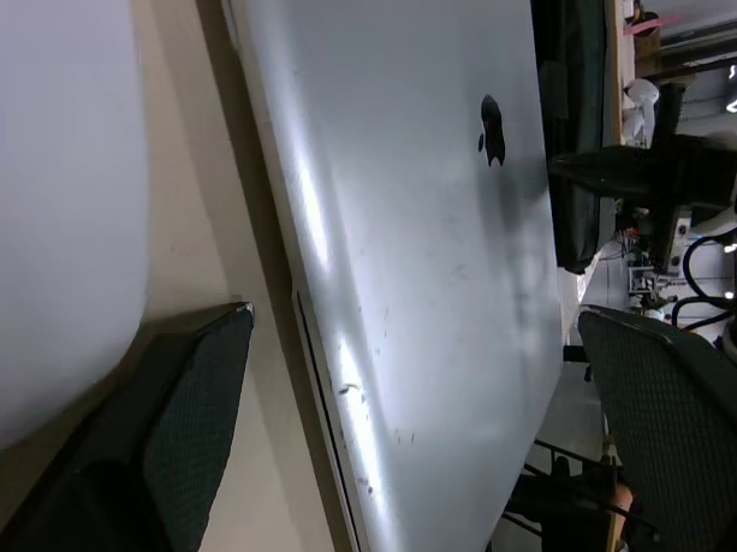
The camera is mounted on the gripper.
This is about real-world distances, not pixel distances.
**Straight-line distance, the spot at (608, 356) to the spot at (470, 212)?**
0.088m

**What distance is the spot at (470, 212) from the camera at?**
0.170m

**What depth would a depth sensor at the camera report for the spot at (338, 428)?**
0.108m

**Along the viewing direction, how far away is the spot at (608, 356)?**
0.091m

